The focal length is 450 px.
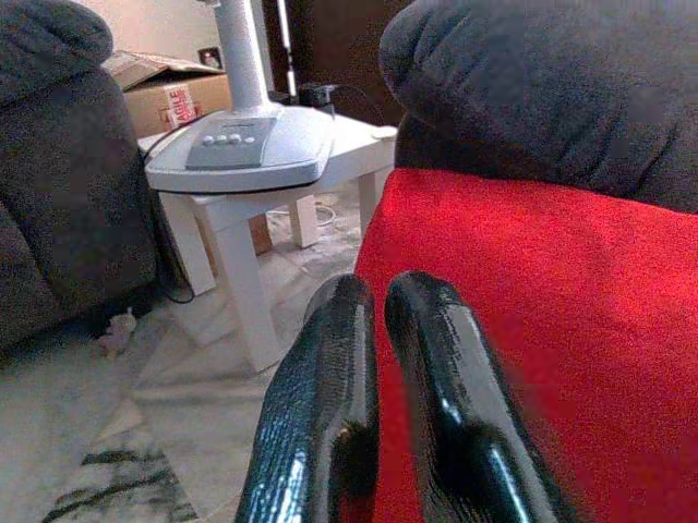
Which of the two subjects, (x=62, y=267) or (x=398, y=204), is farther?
(x=62, y=267)

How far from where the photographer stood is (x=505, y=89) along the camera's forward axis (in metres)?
0.270

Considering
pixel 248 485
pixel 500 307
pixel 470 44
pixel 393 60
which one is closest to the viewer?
pixel 248 485

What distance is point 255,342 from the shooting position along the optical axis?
744mm

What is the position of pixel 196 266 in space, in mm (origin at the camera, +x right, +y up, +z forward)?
(-316, -10, 907)

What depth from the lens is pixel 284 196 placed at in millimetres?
620

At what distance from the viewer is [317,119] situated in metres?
0.687

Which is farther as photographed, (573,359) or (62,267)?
(62,267)

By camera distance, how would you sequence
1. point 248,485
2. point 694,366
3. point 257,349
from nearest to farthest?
1. point 248,485
2. point 694,366
3. point 257,349

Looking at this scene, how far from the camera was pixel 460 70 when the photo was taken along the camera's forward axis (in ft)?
0.949

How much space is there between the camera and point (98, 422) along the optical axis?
73.0 cm

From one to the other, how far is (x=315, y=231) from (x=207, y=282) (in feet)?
0.913

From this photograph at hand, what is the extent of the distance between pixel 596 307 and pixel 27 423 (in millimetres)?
886

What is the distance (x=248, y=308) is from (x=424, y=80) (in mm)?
491

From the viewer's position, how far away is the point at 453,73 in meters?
0.294

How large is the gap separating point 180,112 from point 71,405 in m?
0.573

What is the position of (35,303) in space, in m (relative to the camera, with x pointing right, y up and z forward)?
(-0.550, -0.074, 0.766)

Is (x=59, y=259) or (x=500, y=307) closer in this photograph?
(x=500, y=307)

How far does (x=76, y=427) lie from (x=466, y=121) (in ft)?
2.545

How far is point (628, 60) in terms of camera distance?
23.9 cm

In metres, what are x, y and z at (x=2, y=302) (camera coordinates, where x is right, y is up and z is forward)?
(-0.583, -0.069, 0.736)

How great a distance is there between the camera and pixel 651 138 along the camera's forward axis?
23.2cm

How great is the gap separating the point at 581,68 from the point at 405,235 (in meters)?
0.137
